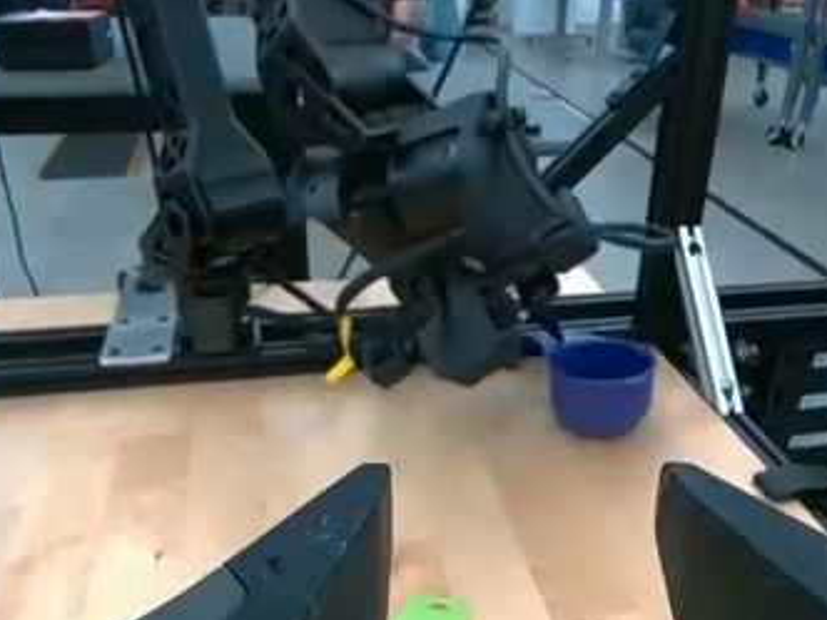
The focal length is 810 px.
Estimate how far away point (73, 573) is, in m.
0.43
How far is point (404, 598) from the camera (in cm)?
42.3
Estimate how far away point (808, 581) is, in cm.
7.2
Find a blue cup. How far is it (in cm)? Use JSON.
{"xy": [604, 367], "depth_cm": 59.0}
